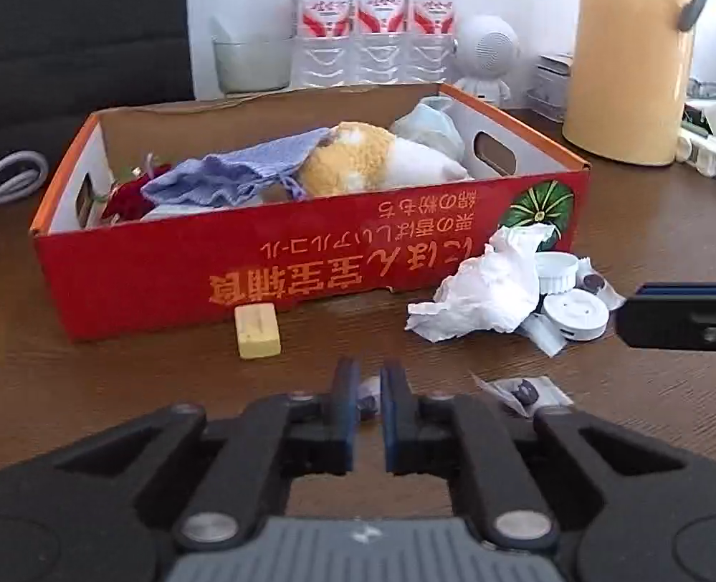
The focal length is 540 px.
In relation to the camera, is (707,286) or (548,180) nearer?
(707,286)

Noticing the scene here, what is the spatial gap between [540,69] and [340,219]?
0.516 meters

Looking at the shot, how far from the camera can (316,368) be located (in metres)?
0.269

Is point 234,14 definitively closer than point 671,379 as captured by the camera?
No

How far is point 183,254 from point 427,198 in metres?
0.132

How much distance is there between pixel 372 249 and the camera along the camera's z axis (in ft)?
0.970

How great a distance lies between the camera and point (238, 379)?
26.0cm

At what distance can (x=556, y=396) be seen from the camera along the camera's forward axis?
0.817 ft

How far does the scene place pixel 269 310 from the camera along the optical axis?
0.945 ft

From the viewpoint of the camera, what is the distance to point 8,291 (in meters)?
0.309

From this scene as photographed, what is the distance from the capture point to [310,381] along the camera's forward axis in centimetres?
26.1

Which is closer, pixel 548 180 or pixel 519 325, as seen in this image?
pixel 519 325

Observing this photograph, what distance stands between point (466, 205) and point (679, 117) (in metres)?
0.394

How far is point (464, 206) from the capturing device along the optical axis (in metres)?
0.297

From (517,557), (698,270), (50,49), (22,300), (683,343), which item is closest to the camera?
(517,557)

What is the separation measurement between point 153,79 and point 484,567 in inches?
19.13

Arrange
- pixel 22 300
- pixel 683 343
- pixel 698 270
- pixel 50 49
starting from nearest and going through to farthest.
pixel 683 343 < pixel 22 300 < pixel 698 270 < pixel 50 49

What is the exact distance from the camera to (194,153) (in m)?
0.454

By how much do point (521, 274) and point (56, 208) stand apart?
0.261 meters

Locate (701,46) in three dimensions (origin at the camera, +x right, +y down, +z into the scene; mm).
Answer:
(601, -411, 720)

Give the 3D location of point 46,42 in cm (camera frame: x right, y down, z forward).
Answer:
(-28.6, -21.7, 38.7)

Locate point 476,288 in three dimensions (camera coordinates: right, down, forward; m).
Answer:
(0.062, -0.001, 0.275)

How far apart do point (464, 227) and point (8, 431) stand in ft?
0.892
